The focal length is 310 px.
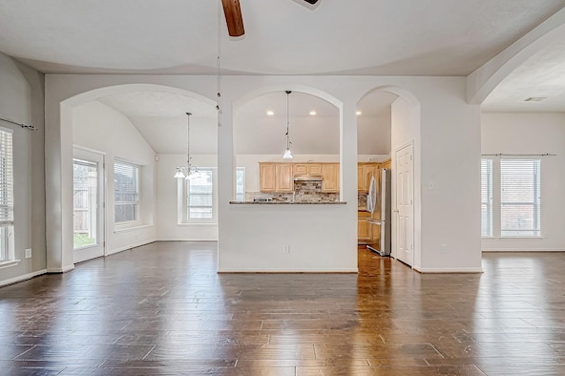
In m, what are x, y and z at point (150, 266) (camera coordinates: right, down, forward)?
(-2.13, 1.27, 5.05)

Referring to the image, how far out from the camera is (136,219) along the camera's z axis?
7839mm

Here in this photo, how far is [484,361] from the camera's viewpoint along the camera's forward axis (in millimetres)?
2009

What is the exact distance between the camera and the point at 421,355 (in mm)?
2086

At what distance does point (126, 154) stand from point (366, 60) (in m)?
5.56

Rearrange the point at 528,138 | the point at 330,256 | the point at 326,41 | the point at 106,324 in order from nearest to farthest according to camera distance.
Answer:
the point at 106,324
the point at 326,41
the point at 330,256
the point at 528,138

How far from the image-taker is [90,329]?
2558 mm

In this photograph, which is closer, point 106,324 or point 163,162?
point 106,324

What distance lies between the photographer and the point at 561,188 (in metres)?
6.50

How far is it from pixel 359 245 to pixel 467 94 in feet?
13.7

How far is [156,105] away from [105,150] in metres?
1.33

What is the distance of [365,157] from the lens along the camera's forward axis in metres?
8.37

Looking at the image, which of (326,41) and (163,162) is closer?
(326,41)

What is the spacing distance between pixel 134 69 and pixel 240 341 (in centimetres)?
387

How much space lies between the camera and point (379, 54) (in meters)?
3.89

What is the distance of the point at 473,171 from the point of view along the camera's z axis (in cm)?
452

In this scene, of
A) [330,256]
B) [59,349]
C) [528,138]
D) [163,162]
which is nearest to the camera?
[59,349]

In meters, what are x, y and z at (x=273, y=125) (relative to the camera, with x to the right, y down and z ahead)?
(-0.21, -1.49, 7.46)

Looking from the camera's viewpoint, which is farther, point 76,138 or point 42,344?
point 76,138

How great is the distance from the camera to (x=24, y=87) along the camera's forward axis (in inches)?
169

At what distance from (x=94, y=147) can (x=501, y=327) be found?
21.5 ft

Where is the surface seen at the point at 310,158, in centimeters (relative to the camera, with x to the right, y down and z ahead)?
(77, -79, 849)

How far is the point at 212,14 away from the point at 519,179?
695 cm
